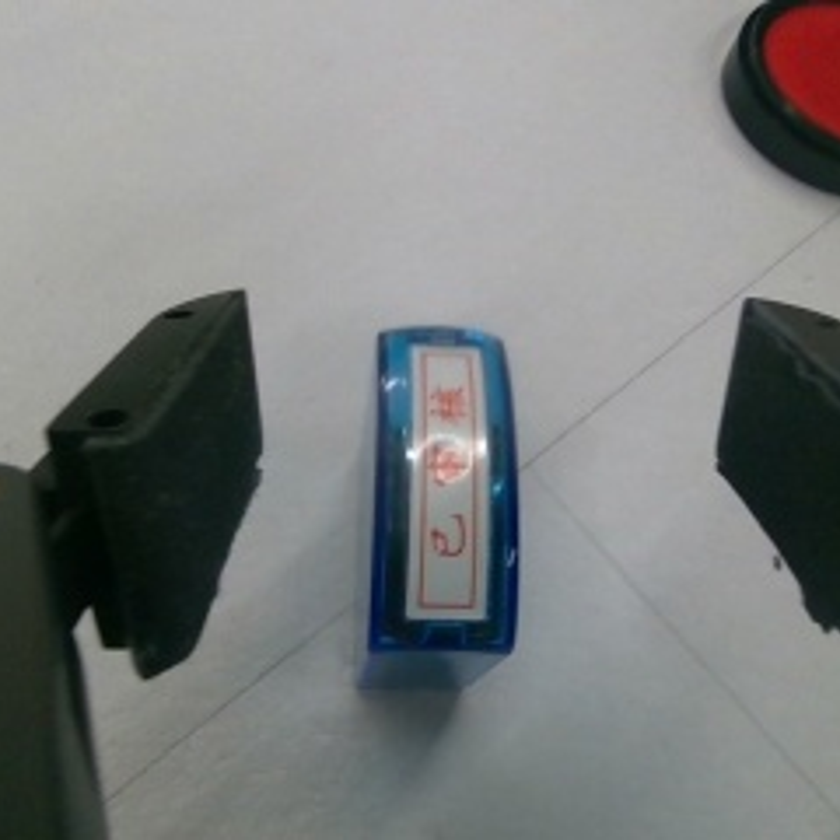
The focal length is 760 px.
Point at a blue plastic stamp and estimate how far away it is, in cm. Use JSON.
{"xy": [439, 603], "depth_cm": 9.6}
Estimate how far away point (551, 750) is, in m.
0.141
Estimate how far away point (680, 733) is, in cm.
14.5
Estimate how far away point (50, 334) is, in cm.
16.2
